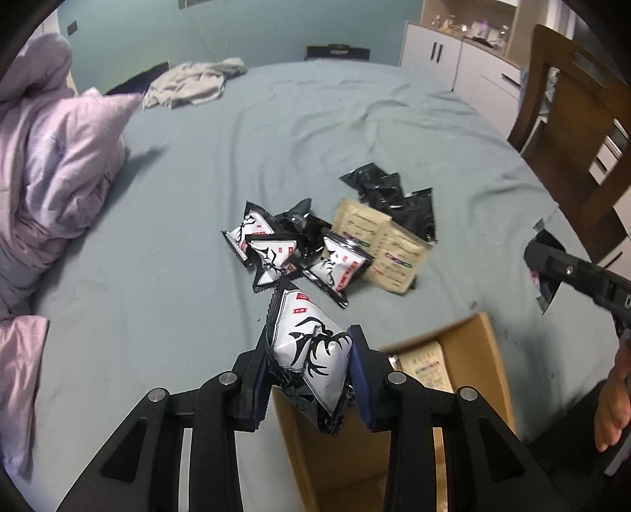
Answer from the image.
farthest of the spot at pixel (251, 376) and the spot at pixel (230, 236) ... The spot at pixel (230, 236)
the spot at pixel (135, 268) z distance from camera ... 24.9 cm
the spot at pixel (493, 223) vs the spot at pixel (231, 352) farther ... The spot at pixel (493, 223)
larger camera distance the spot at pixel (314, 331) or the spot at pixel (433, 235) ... The spot at pixel (433, 235)
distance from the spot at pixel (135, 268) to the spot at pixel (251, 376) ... 27.1 cm
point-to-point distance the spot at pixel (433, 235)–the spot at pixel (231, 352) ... 26.7 cm
